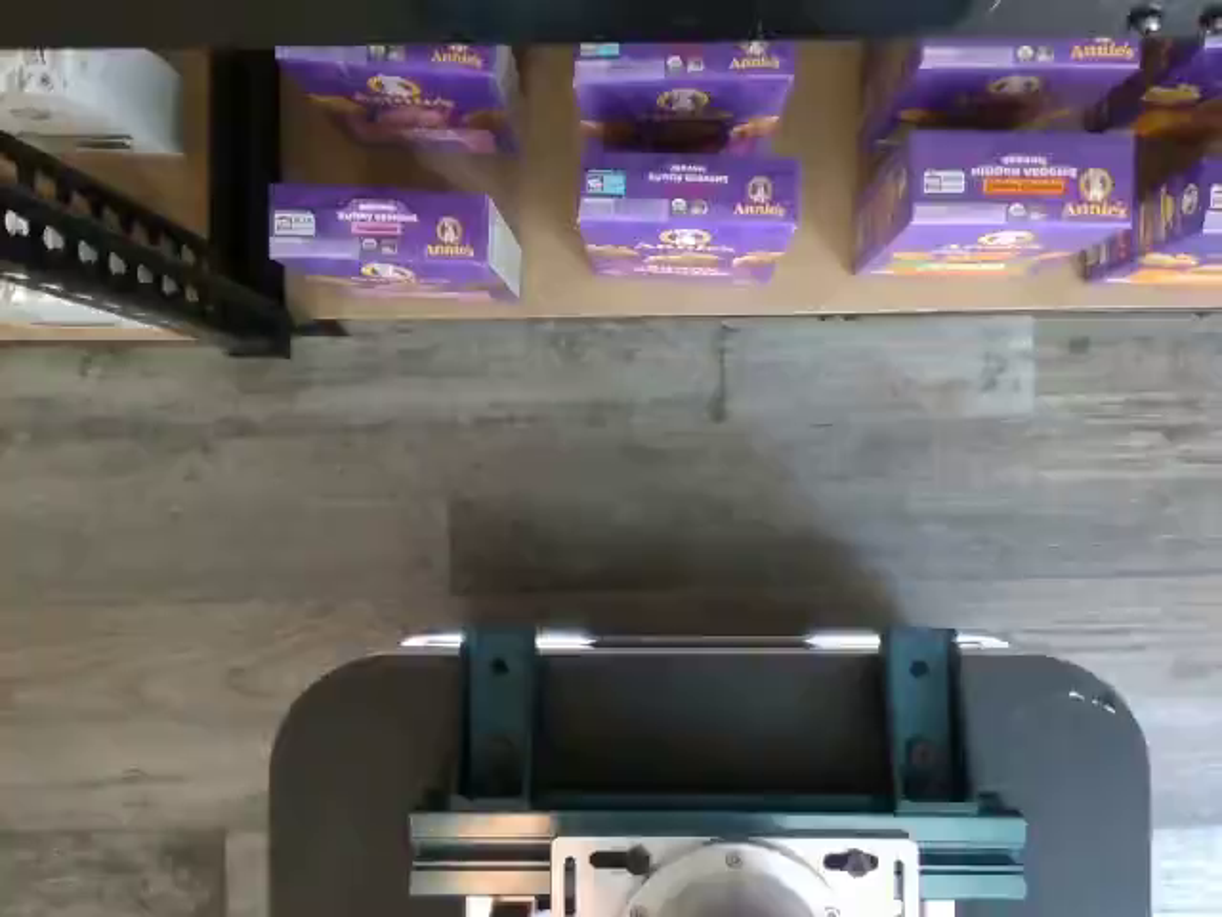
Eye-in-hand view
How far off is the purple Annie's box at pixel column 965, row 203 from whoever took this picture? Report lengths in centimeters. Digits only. 73
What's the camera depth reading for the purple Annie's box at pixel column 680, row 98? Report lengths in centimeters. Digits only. 77
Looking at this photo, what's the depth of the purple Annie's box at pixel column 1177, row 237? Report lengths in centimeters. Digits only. 78
